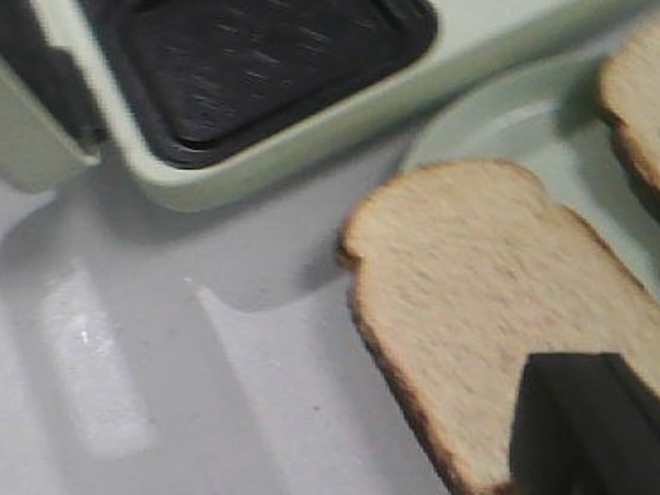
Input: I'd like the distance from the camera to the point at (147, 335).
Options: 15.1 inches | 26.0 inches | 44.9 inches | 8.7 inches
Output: 15.1 inches
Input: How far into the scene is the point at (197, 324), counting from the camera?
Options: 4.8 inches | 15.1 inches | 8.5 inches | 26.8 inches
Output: 15.1 inches
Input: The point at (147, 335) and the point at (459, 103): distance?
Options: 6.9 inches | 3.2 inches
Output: 6.9 inches
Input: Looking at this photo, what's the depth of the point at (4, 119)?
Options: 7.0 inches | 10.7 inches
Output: 10.7 inches
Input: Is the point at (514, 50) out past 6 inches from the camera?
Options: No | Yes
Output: Yes
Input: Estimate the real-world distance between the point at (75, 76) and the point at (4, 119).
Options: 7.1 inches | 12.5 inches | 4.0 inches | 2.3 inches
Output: 4.0 inches
